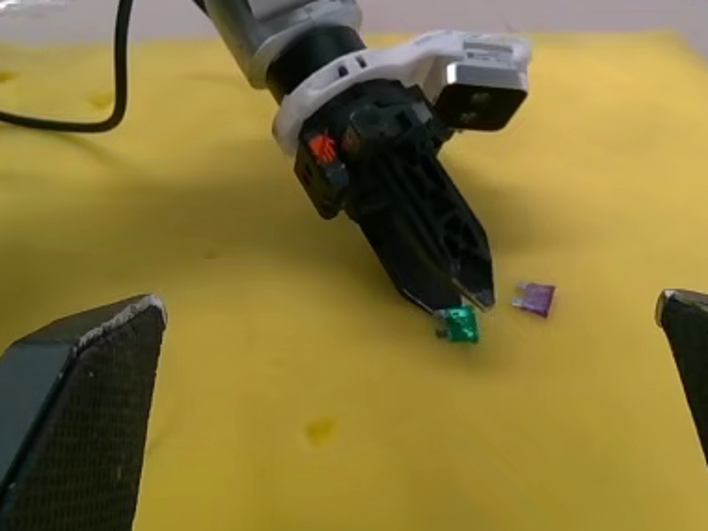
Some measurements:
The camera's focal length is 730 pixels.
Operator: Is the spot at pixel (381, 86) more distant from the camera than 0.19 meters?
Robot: yes
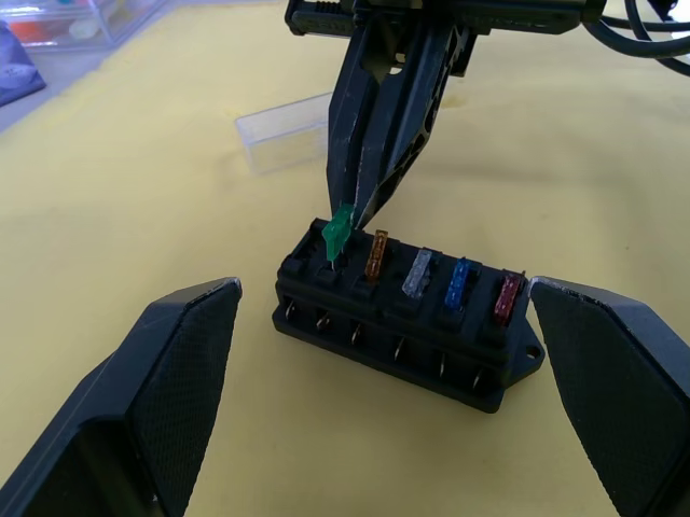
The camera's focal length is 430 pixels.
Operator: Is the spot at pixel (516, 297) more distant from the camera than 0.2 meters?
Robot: no
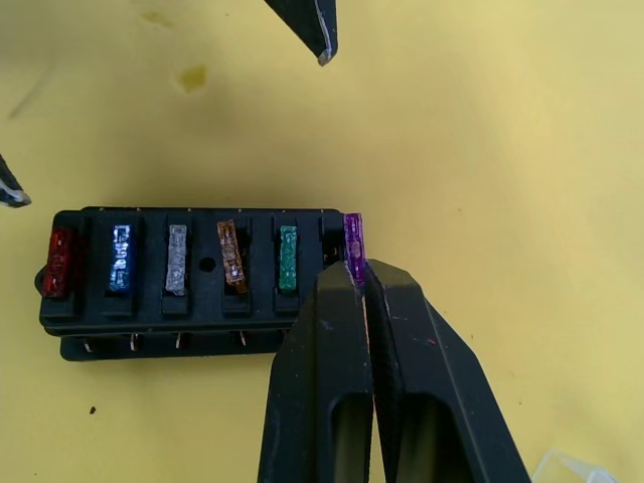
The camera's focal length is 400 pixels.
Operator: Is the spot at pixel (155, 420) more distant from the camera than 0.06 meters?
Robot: yes
